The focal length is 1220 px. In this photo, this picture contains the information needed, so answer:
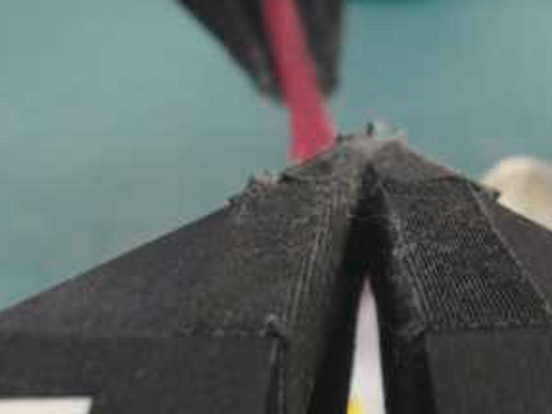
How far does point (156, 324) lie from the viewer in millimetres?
69

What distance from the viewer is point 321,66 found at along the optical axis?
1.139 ft

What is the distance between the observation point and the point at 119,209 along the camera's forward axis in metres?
0.52

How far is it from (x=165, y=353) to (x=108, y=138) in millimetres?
504

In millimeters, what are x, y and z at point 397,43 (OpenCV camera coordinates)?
(62, -84, 618)

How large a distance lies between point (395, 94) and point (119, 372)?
52.4cm

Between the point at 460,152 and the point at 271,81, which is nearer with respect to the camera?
the point at 271,81

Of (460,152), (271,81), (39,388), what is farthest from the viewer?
(460,152)

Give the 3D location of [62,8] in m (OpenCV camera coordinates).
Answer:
(-0.114, -0.106, 0.656)

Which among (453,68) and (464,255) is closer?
(464,255)

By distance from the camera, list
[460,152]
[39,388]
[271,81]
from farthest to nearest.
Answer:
1. [460,152]
2. [271,81]
3. [39,388]

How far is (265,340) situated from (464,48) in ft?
1.84

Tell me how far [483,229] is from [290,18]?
265 millimetres

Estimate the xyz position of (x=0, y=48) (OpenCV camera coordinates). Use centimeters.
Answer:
(-14.0, -8.1, 62.7)

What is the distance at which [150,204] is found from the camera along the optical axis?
0.52m

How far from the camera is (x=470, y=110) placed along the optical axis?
568mm

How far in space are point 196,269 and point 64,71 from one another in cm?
54.4

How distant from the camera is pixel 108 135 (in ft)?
1.85

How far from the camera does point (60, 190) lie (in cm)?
53.4

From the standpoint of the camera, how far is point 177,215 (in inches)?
20.37

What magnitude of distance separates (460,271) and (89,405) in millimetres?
27

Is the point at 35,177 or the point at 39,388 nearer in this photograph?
the point at 39,388

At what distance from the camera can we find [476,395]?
0.06 metres
